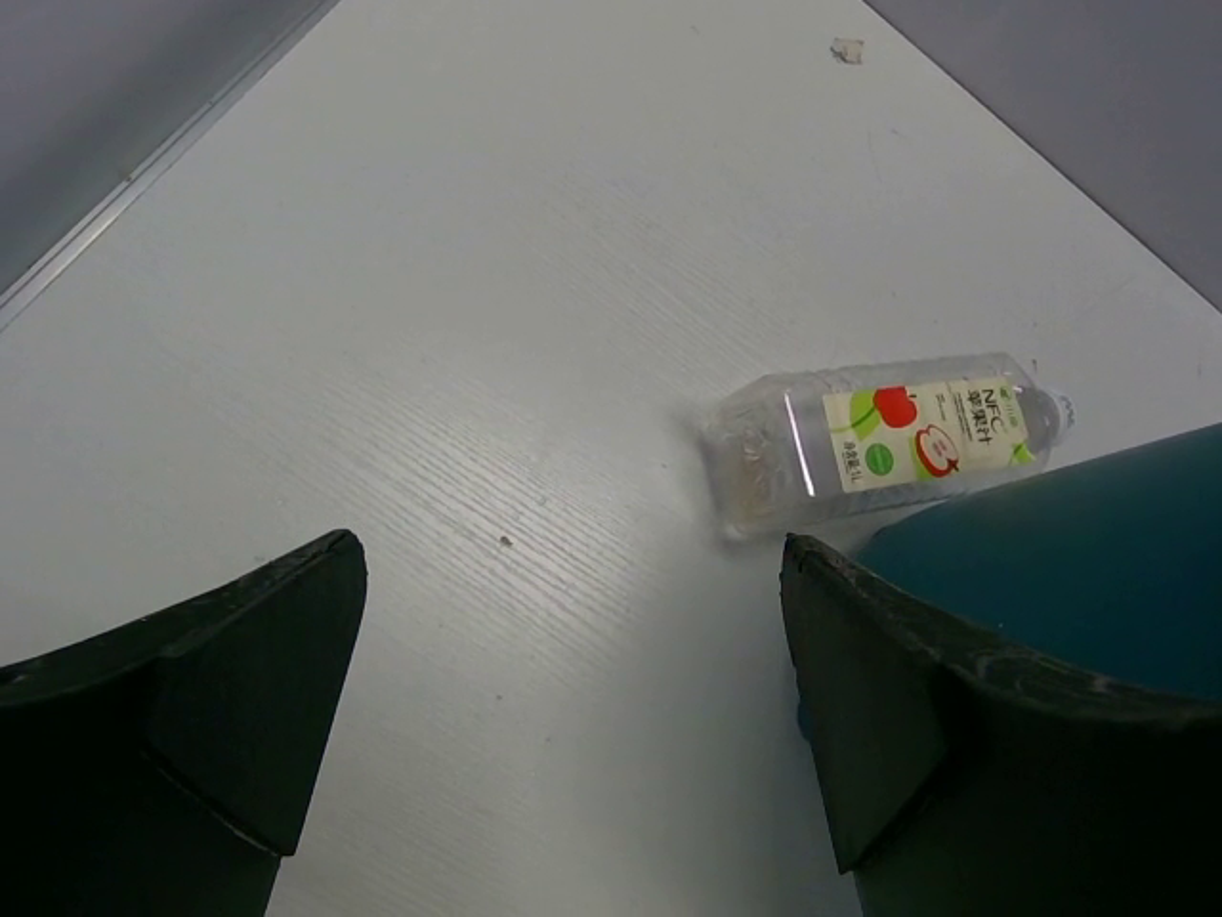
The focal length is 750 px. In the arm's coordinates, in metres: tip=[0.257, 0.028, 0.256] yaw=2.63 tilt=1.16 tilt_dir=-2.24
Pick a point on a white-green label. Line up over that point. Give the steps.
White-green label: at (902, 434)
Where the gripper would land: (420, 613)
Gap right in the image ≈ 0.227 m
Gap up in the image ≈ 0.091 m
Image right, in the arm's axes = (cos(yaw), sin(yaw)) = (cos(2.63), sin(2.63)) = (-0.872, 0.490)
Image up, in the arm's axes = (-sin(yaw), cos(yaw)) = (-0.490, -0.872)
Move = gap right × image right + gap up × image up = 0.227 × (-0.872, 0.490) + 0.091 × (-0.490, -0.872) = (-0.243, 0.032) m
Goal = tip + move = (0.257, 0.028) + (-0.243, 0.032) = (0.014, 0.060) m
Distance to move = √((-0.243)² + 0.032²) = 0.245 m
Lined up to begin with (within 0.02 m)? 0.245 ≥ 0.02, so no
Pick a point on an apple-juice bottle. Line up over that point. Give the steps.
Apple-juice bottle: at (804, 447)
Where the gripper would land: (420, 613)
Gap right in the image ≈ 0.172 m
Gap up in the image ≈ 0.079 m
Image right, in the arm's axes = (cos(yaw), sin(yaw)) = (cos(2.63), sin(2.63)) = (-0.872, 0.490)
Image up, in the arm's axes = (-sin(yaw), cos(yaw)) = (-0.490, -0.872)
Move = gap right × image right + gap up × image up = 0.172 × (-0.872, 0.490) + 0.079 × (-0.490, -0.872) = (-0.189, 0.015) m
Goal = tip + move = (0.257, 0.028) + (-0.189, 0.015) = (0.068, 0.043) m
Distance to move = √((-0.189)² + 0.015²) = 0.190 m
Lined up to begin with (within 0.02 m)? 0.190 ≥ 0.02, so no
